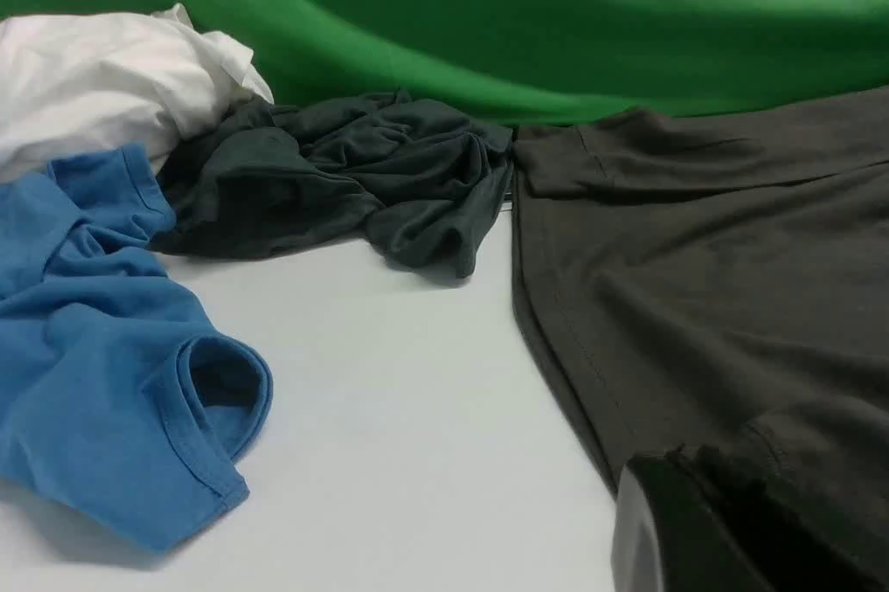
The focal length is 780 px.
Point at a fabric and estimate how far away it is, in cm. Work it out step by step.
Pixel: (380, 165)
Opposite edges: (167, 163), (504, 190)
Span in the image = √((504 - 167)² + (190 - 163)²) = 338 px
Physical span ≈ 23.2 cm
Distance = focal length · physical span / span in the image = 780 · 23.2 / 338 = 53.5 cm
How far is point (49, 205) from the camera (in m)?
0.447
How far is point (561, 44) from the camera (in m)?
0.611
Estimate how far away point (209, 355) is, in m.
0.368
